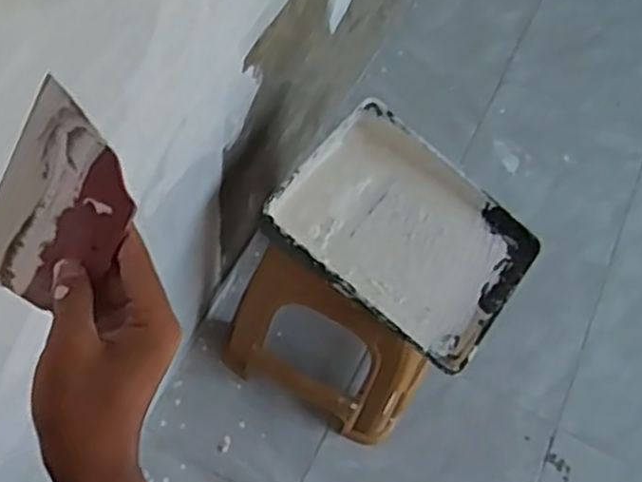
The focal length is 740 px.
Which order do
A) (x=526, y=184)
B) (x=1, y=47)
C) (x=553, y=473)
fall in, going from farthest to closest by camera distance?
1. (x=526, y=184)
2. (x=553, y=473)
3. (x=1, y=47)

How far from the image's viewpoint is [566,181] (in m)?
1.686

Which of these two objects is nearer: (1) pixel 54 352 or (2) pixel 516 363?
(1) pixel 54 352

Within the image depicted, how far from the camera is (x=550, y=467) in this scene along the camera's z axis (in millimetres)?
1403

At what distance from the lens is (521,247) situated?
110.9 centimetres

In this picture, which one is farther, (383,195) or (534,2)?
(534,2)

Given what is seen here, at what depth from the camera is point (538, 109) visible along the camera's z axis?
1779 millimetres

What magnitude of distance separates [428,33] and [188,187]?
110.3 centimetres

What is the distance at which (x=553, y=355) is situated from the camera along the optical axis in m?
1.496

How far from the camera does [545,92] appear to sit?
5.911ft

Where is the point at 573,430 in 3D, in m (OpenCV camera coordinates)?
(0.479, 0.359, 1.439)

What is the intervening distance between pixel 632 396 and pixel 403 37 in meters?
0.973

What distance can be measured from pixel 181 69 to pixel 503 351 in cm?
98.5

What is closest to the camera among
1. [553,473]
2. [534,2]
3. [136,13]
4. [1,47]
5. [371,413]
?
[1,47]

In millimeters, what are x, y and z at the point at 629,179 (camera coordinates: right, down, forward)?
(705, -142, 1722)

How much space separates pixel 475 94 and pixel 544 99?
0.542 ft

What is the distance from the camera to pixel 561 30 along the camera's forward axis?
6.208ft

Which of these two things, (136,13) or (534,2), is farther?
(534,2)

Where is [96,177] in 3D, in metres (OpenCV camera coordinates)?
(-0.124, -0.035, 0.405)

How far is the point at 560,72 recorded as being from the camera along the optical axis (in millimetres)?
1832

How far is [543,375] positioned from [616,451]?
0.625 feet

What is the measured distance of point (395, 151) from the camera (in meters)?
1.127

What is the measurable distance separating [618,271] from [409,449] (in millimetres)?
615
